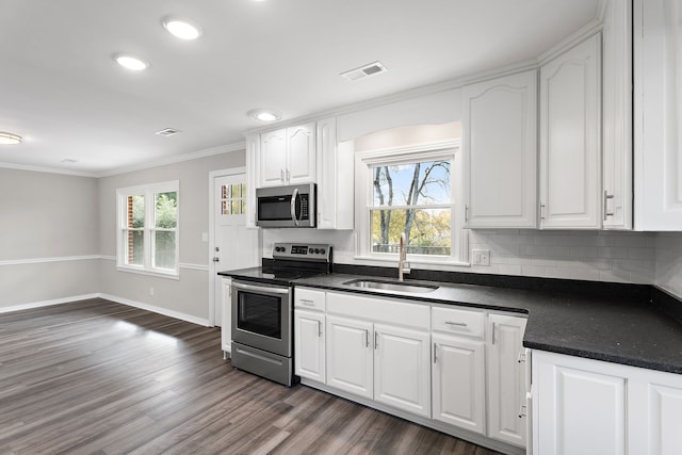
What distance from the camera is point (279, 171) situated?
335 centimetres

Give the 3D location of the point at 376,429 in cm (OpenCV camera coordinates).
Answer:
(24, 136, 225)

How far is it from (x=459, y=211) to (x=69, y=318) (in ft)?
18.8

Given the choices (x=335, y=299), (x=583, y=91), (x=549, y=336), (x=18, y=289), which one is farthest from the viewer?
(x=18, y=289)

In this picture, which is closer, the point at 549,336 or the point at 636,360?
the point at 636,360

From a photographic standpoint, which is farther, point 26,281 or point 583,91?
point 26,281

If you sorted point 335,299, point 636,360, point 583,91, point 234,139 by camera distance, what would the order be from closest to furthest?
point 636,360 → point 583,91 → point 335,299 → point 234,139

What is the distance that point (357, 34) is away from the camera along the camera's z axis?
1874 mm

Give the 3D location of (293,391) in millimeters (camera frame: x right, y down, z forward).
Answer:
(-393, 1358, 2783)

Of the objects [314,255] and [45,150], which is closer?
[314,255]

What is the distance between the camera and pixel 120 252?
605 centimetres

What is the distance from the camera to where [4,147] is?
434 centimetres

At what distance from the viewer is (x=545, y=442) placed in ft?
4.14

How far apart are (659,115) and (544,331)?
3.03 ft

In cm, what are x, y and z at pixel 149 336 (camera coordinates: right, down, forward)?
(-239, 136, 420)

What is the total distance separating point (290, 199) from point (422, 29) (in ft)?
6.12

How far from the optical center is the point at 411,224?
10.0 feet

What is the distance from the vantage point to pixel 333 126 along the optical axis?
119 inches

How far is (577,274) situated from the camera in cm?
223

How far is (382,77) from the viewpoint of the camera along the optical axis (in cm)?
240

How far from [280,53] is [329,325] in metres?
1.93

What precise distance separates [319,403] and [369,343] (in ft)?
2.18

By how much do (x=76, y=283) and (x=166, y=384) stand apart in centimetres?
471
